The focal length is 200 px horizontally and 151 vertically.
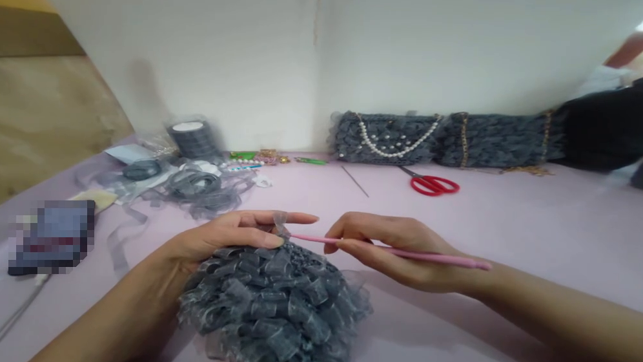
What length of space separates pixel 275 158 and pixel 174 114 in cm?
27.9

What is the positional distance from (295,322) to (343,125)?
46.5 cm

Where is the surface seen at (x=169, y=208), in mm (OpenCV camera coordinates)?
(-294, 68, 333)

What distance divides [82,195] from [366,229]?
0.54m

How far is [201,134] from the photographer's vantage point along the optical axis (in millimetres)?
443

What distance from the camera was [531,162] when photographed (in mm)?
564

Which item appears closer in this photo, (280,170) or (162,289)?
(162,289)

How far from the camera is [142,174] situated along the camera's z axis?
0.40 m

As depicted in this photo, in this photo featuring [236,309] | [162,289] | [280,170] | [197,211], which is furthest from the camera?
[280,170]

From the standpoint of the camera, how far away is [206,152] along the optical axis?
0.47 m

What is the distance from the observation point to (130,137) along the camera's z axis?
471 mm

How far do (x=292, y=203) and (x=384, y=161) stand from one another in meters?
0.28

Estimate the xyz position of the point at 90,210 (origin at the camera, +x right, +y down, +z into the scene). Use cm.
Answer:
(-44.4, 7.0, 29.6)

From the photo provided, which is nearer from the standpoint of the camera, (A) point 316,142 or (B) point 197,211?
(B) point 197,211

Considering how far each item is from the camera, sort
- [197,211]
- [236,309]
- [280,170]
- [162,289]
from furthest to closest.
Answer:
[280,170]
[197,211]
[162,289]
[236,309]

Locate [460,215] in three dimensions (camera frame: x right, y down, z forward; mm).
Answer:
(223, 79, 384)

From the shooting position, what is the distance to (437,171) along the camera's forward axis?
0.54 meters

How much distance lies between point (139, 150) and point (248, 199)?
38.2 cm

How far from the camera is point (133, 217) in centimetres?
29.8

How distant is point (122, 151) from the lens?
432mm

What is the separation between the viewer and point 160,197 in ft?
1.17

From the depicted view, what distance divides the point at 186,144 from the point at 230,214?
1.216 ft
